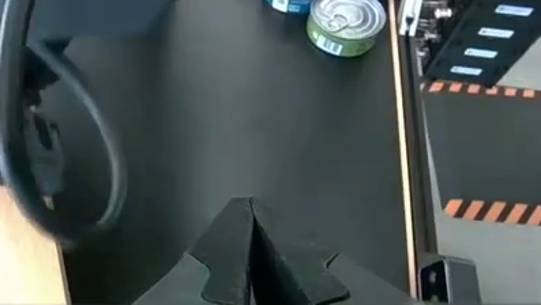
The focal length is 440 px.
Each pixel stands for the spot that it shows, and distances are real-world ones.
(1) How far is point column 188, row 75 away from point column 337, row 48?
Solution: approximately 17.6 cm
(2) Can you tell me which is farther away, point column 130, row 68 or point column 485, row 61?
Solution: point column 485, row 61
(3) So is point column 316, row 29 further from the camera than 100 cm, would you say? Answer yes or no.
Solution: no
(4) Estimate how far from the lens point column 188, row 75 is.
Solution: approximately 50.0 cm
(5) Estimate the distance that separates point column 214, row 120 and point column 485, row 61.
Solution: approximately 47.8 cm
